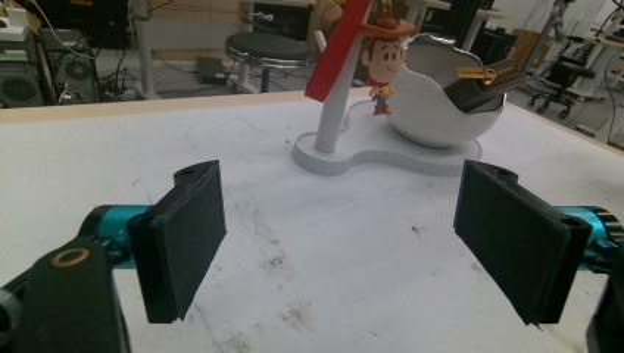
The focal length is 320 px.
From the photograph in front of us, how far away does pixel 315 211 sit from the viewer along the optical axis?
254 millimetres

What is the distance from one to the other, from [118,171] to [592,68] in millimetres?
3991

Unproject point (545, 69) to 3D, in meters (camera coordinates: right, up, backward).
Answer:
(2.429, 1.114, -3.301)

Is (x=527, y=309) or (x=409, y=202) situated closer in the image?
(x=527, y=309)

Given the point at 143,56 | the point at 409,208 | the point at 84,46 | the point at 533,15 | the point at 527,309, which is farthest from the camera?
the point at 533,15

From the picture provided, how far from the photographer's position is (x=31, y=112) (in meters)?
0.294

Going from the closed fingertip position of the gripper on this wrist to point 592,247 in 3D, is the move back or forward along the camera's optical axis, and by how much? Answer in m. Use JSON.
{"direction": "back", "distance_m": 0.044}

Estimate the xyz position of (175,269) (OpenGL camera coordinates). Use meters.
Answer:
(-0.031, -0.022, -0.073)

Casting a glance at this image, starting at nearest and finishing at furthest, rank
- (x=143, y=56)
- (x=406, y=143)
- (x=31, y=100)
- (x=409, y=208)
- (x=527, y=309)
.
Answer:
(x=527, y=309) < (x=409, y=208) < (x=406, y=143) < (x=31, y=100) < (x=143, y=56)

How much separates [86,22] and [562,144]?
222.7cm

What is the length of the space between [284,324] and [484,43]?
366.6cm

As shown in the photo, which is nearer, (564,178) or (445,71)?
(445,71)

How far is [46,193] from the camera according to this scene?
0.215 meters

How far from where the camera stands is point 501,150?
0.442 meters

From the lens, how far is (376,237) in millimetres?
242

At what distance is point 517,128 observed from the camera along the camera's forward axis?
541 millimetres

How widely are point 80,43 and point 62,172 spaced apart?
144.4 cm

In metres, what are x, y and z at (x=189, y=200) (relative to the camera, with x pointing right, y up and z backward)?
(-0.031, -0.006, -0.081)

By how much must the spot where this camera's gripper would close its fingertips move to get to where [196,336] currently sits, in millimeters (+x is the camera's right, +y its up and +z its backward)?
(-67, -71, -43)

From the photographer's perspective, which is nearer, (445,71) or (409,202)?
(409,202)

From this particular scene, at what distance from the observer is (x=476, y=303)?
208 millimetres

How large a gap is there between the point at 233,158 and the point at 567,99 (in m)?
3.737

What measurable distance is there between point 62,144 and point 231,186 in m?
0.146

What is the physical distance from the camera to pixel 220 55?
7.036 feet

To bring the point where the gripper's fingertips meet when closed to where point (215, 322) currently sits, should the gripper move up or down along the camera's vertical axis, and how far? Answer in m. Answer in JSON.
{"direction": "down", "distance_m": 0.068}

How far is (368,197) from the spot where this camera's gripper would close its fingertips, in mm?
175

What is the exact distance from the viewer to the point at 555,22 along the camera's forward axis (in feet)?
10.648
